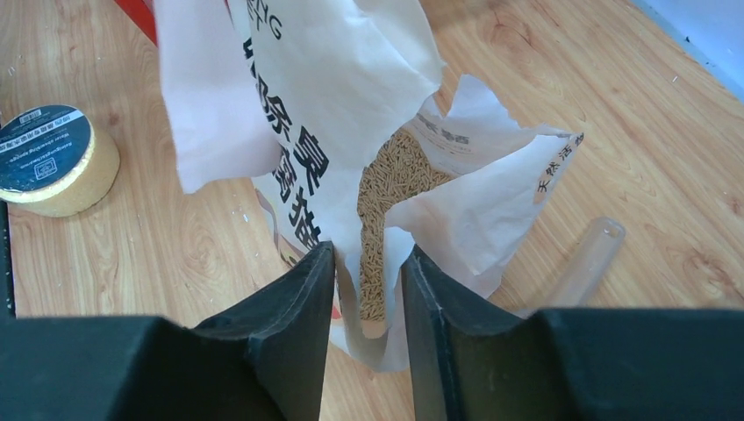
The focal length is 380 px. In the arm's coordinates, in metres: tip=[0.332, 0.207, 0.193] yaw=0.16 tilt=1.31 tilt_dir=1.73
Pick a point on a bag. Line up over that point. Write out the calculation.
Bag: at (288, 117)
Spot straight below the gripper: (353, 254)
Gap right in the image: about -0.022 m
Gap up in the image: about 0.040 m
Image right, in the arm's axes = (cos(yaw), sin(yaw)) = (cos(0.16), sin(0.16)) = (0.987, 0.159)
Image up, in the arm's axes = (-sin(yaw), cos(yaw)) = (-0.159, 0.987)
Move = gap right * image right + gap up * image up = -0.022 * (0.987, 0.159) + 0.040 * (-0.159, 0.987) = (-0.028, 0.036) m
Goal = tip + move = (0.332, 0.207) + (-0.028, 0.036) = (0.304, 0.243) m
Length of the move = sqrt((-0.028)^2 + 0.036^2) = 0.046 m
Already lined up (within 0.02 m)? 0.046 >= 0.02, so no
